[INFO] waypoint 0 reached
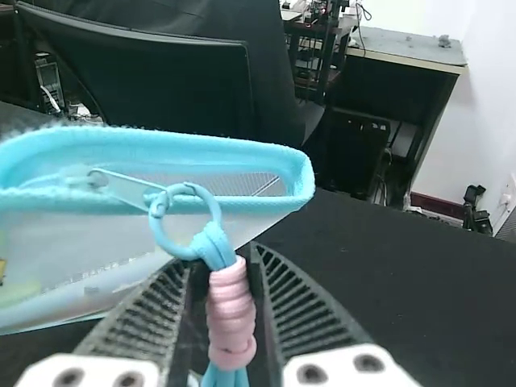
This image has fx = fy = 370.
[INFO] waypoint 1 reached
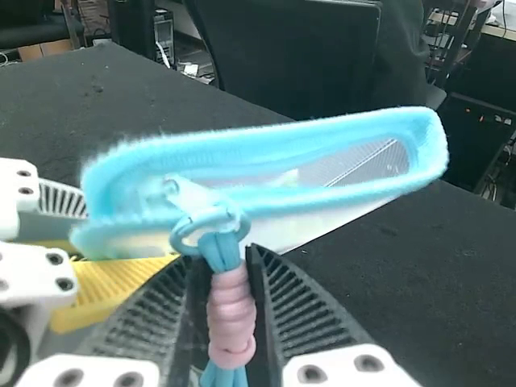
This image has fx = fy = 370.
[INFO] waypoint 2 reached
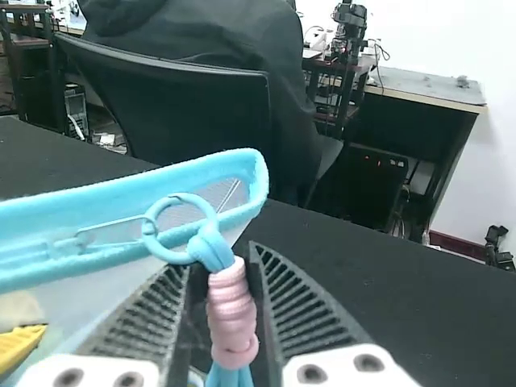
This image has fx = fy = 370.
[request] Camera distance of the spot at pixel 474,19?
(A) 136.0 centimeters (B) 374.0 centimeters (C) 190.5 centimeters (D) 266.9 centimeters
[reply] A
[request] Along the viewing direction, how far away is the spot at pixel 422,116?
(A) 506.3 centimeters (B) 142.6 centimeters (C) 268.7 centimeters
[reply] B
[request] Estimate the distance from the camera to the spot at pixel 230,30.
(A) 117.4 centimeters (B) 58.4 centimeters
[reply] B
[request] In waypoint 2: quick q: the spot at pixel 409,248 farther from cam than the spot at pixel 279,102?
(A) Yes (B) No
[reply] B
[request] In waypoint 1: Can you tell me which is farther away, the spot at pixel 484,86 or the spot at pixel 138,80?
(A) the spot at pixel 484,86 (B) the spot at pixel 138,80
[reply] A
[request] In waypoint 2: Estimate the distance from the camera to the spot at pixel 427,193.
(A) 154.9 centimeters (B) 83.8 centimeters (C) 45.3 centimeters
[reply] A
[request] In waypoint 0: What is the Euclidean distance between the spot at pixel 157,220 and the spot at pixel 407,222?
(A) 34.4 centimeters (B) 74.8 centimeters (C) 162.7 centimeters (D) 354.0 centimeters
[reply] A
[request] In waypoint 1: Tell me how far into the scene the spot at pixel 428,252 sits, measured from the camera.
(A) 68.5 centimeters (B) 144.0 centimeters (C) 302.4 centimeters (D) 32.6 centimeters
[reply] D
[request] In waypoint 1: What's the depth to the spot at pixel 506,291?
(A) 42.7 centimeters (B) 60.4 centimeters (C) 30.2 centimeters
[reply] C
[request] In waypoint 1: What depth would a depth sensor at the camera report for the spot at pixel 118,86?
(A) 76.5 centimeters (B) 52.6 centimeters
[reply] B
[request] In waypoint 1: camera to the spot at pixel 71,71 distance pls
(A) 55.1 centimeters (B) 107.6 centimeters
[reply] A
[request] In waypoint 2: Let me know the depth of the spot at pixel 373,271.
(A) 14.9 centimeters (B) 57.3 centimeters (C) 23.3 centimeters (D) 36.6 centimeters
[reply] D
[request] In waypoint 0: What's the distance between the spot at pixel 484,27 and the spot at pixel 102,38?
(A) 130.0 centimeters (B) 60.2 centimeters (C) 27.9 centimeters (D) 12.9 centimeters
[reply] A
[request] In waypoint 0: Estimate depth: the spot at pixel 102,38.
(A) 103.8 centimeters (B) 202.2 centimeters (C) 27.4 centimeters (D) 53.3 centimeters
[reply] D
